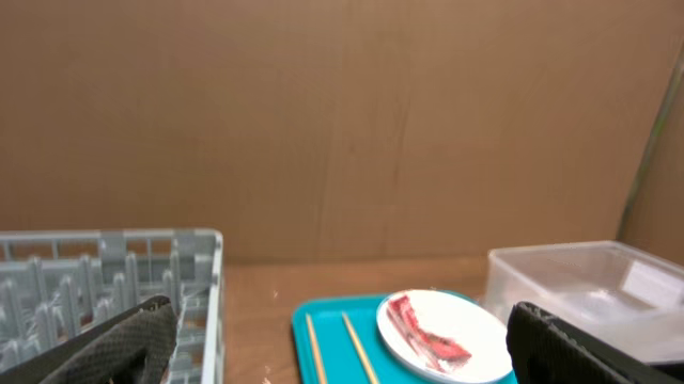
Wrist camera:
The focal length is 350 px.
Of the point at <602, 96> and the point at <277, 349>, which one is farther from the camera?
the point at <602, 96>
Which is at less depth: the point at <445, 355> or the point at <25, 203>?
the point at <445, 355>
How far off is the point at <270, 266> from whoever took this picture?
around 65.4 cm
